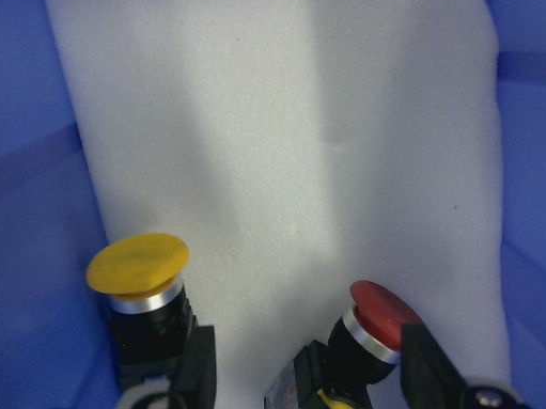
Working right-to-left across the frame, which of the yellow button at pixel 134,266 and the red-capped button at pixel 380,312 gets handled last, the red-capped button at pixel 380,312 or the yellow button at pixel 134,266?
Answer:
the yellow button
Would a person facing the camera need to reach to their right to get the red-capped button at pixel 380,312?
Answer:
no
